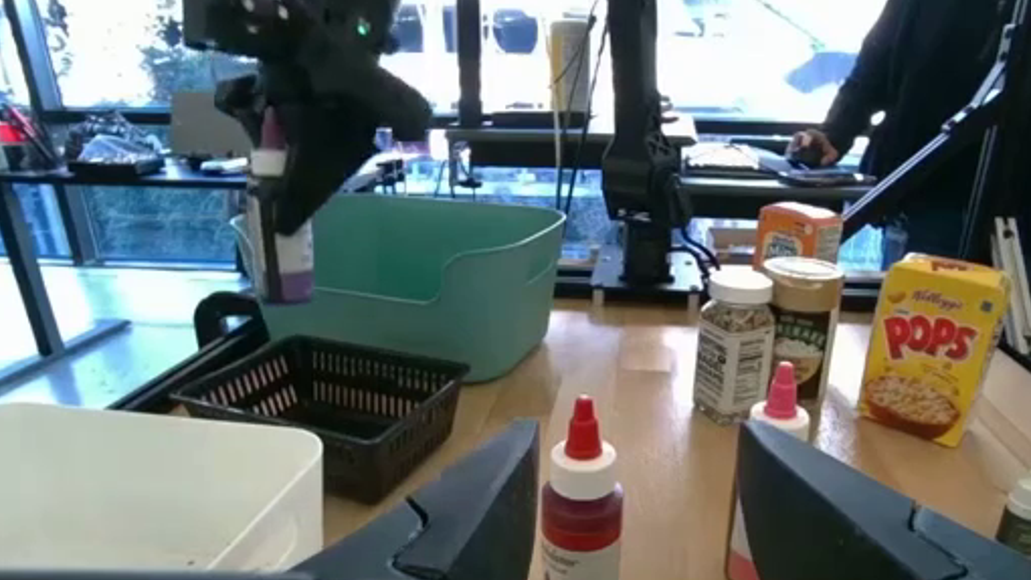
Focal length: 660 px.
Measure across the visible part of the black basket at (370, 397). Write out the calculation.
Real size ≈ 16.9 cm
Opposite edges: (181, 392), (446, 439)
Size in pixels = √((446 - 181)² + (439 - 392)²) = 269 px
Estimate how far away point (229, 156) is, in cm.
228.5
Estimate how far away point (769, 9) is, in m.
3.06
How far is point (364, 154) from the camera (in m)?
0.41
